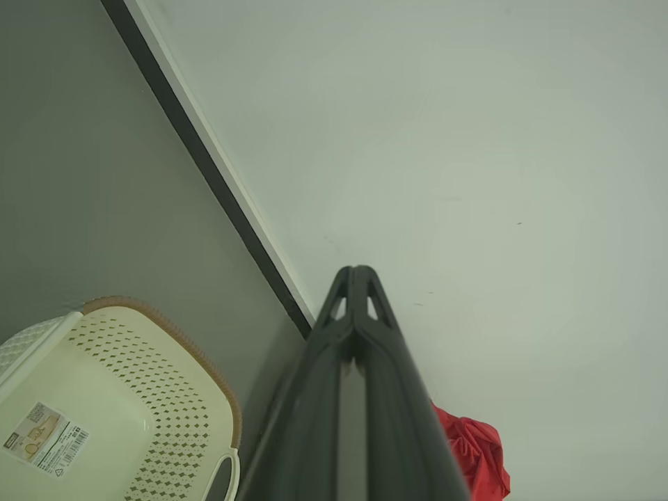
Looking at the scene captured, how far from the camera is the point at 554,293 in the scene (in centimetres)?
71.3

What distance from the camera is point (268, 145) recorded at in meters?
0.645

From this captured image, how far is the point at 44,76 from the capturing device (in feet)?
1.569

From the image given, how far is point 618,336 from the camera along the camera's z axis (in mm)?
743

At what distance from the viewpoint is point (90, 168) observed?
520 millimetres

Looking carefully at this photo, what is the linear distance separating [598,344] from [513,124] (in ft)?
1.968

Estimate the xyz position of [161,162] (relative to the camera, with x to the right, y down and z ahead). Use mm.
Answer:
(-323, -165, 654)

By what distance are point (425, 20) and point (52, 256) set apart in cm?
61.4

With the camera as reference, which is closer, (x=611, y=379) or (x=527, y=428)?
(x=611, y=379)

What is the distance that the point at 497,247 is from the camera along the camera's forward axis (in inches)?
26.71

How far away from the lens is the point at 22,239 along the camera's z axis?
16.46 inches

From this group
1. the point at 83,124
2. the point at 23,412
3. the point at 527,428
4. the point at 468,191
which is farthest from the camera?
the point at 527,428

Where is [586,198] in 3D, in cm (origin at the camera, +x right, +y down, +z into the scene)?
(46.3, -9.6, 59.2)

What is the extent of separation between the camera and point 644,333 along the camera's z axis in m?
0.724

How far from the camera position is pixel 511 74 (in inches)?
20.24

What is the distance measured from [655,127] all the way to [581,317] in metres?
0.425

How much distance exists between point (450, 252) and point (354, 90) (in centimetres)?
37.1

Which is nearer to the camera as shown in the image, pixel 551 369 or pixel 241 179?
pixel 241 179

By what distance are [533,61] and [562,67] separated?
0.148ft

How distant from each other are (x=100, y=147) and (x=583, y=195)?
2.703ft

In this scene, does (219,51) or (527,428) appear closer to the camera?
(219,51)

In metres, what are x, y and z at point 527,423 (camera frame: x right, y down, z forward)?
(0.594, 0.533, 0.971)

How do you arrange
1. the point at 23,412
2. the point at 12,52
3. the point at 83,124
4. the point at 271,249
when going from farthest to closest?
the point at 271,249
the point at 83,124
the point at 12,52
the point at 23,412
